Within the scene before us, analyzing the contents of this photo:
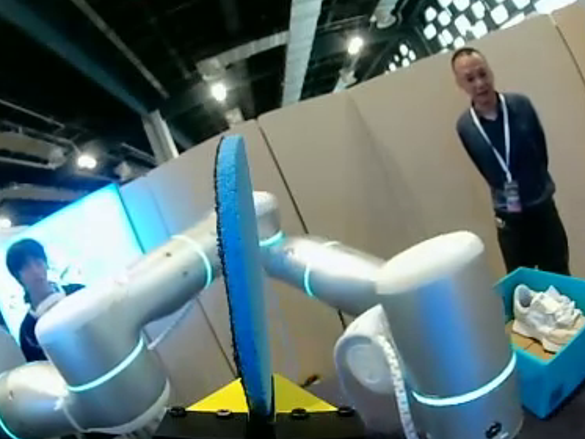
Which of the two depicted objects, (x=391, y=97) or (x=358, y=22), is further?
(x=358, y=22)

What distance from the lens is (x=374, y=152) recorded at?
2035mm

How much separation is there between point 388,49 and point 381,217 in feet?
15.994

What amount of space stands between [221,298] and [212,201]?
618mm

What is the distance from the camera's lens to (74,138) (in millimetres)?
4718

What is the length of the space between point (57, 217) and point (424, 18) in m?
6.031

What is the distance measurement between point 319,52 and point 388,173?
4.587 metres

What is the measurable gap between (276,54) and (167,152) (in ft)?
8.591

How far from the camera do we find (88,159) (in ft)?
16.465

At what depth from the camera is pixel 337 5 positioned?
4.722m

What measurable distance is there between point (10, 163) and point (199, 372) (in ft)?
15.588

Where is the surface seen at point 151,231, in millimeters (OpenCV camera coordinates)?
(-910, 63, 1999)

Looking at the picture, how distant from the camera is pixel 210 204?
1955 mm

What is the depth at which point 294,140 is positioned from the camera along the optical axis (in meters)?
1.969

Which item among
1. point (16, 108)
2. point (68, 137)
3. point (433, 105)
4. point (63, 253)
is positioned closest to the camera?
point (63, 253)

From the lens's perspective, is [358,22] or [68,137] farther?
[358,22]

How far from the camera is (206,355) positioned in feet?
6.639

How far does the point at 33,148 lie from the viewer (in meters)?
4.112

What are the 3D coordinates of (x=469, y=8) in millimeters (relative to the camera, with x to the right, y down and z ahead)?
(2720, -3246, 3710)

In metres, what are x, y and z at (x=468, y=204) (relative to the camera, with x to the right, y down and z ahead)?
(1.133, -0.120, 1.918)

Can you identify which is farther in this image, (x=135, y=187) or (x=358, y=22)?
(x=358, y=22)

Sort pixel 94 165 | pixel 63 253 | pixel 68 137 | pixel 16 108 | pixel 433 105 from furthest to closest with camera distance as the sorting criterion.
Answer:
pixel 94 165, pixel 68 137, pixel 16 108, pixel 433 105, pixel 63 253

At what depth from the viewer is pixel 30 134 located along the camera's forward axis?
12.995 ft
